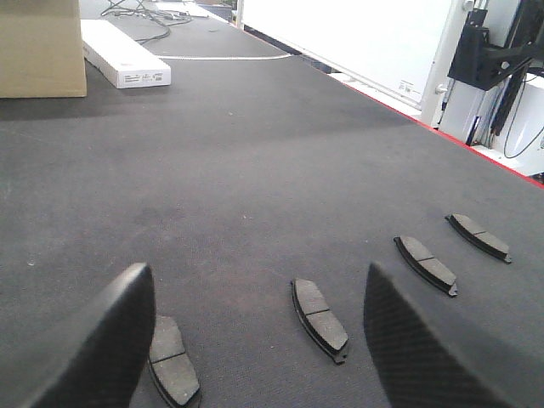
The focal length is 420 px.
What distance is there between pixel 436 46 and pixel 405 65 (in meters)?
0.109

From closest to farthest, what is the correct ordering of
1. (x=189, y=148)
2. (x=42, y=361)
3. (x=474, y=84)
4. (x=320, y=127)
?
(x=42, y=361) < (x=189, y=148) < (x=320, y=127) < (x=474, y=84)

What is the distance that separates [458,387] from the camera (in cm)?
7.4

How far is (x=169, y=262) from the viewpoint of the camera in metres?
0.518

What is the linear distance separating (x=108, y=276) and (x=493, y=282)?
1.613 feet

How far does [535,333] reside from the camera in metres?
0.493

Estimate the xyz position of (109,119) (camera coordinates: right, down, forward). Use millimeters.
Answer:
(-312, -135, 865)

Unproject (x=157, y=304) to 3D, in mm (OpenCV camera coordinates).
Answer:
(-112, 130, 458)

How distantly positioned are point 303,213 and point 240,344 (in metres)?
0.266

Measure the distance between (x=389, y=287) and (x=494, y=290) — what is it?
0.534m

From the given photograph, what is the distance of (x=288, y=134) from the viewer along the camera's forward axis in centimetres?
91.5

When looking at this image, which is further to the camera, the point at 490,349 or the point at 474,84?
the point at 474,84

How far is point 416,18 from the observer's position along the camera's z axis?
43.20 inches

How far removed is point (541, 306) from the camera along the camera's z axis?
0.534m

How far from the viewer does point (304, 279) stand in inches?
20.56

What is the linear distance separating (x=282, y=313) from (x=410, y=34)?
36.37 inches

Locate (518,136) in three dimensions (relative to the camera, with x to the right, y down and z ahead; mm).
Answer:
(999, -189, 1639)

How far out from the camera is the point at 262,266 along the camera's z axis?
53.3cm

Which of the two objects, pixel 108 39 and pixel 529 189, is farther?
pixel 108 39

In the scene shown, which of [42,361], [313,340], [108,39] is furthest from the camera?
[108,39]

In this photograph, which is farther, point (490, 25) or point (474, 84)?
point (474, 84)

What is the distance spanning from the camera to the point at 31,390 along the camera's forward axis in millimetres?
67
